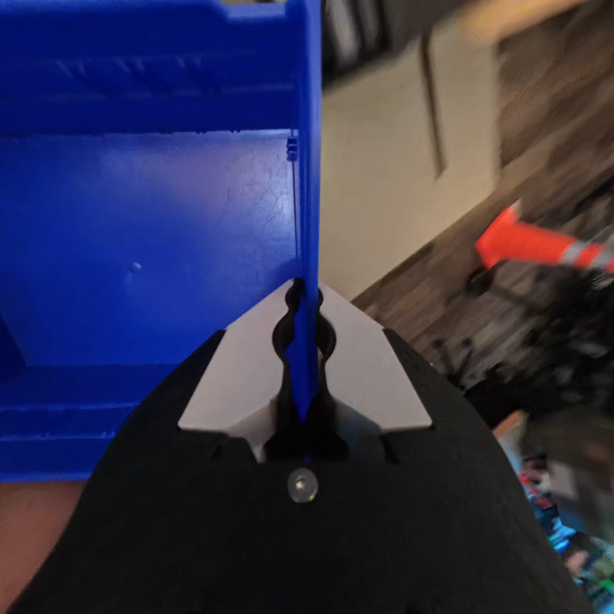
Input: Which sits in front relative to the camera, the spot at 443,314 or the spot at 225,90?
[a] the spot at 225,90 [b] the spot at 443,314
Output: a
Input: I'm trying to figure out if the spot at 368,585 or the spot at 217,226 is closer to the camera. Which?
[a] the spot at 368,585 [b] the spot at 217,226
Output: a
Input: The spot at 451,55 is how far from the camera?
[a] 47 cm [b] 26 cm
Output: a
Input: Depth estimate for the spot at 25,151, please.
[a] 26 cm [b] 17 cm [c] 8 cm [d] 12 cm
Output: b
Input: What distance is the spot at 6,12 from the camera at?
[a] 5 cm [b] 8 cm
Output: b
